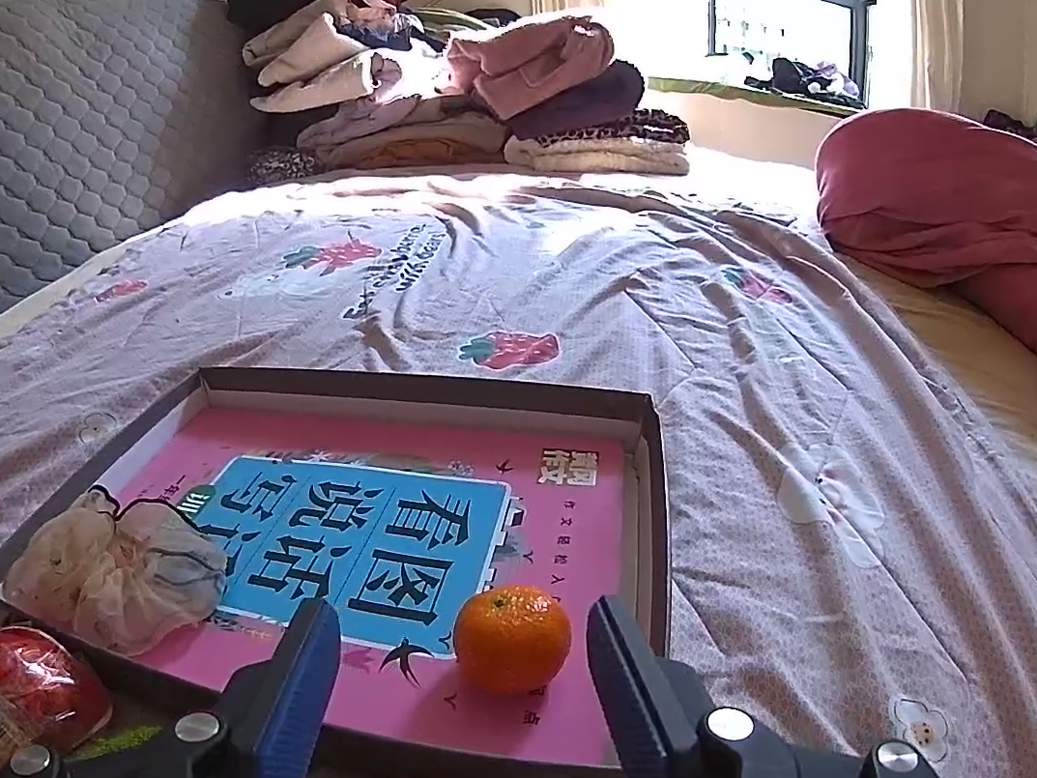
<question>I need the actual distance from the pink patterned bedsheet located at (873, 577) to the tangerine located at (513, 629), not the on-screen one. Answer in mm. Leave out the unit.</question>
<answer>181</answer>
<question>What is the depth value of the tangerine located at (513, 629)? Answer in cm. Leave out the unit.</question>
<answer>18.9</answer>
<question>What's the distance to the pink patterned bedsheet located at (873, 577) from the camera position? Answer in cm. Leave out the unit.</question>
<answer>23.0</answer>
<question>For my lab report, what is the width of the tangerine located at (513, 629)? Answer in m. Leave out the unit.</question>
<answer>0.040</answer>
